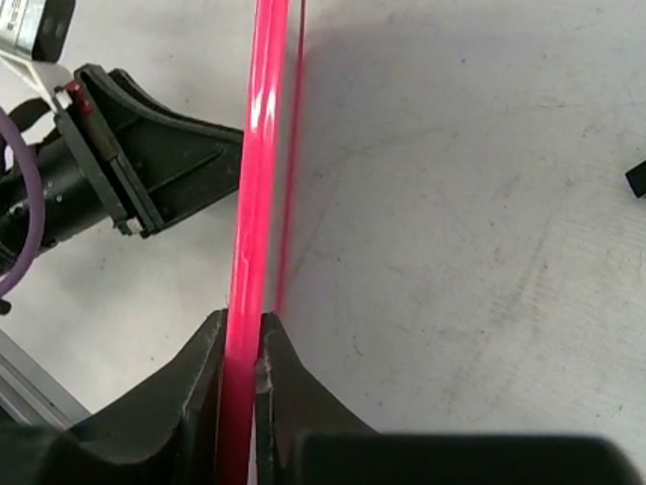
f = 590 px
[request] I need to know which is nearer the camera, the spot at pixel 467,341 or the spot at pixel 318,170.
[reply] The spot at pixel 467,341
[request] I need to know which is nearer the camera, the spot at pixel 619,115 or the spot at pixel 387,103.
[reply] The spot at pixel 619,115
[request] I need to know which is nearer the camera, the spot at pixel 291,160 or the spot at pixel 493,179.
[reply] The spot at pixel 493,179
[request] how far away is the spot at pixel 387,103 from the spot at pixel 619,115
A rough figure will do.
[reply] 5 inches
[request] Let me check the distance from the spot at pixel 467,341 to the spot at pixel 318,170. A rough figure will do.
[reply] 6 inches
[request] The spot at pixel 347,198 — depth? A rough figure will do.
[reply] 15 inches
